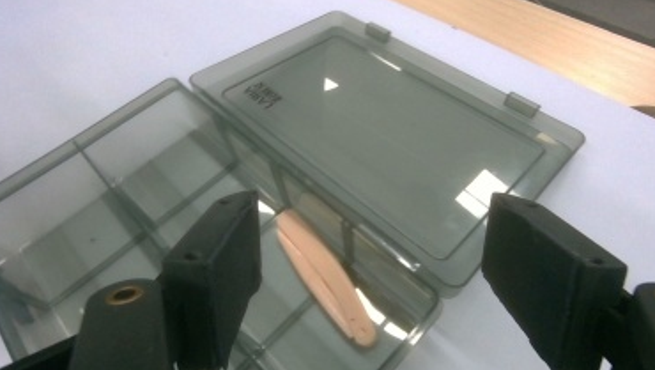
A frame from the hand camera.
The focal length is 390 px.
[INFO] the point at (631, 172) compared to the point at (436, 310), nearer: the point at (436, 310)
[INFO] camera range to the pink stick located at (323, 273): 19 cm
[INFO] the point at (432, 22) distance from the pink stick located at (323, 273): 22 cm
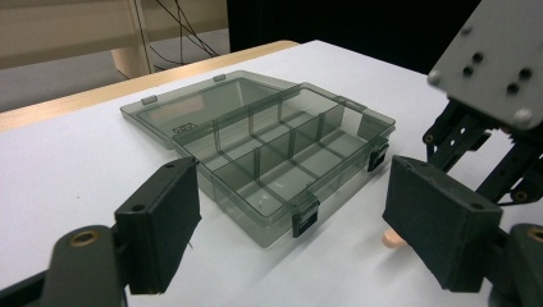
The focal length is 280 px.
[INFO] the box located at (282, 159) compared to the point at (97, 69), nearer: the box located at (282, 159)
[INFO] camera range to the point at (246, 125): 40 cm
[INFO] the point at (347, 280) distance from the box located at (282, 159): 15 cm
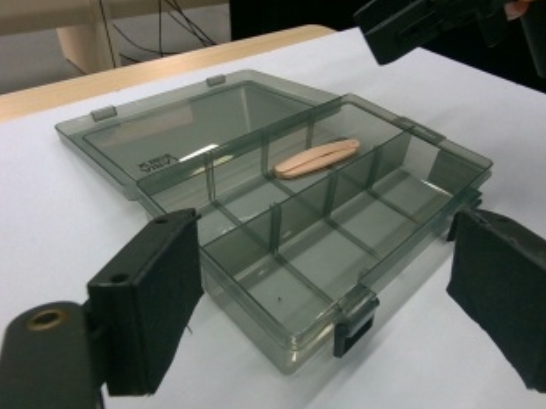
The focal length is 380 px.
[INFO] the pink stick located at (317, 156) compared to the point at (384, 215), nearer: the point at (384, 215)
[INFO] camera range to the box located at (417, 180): 29 cm
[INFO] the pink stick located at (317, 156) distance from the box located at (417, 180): 9 cm
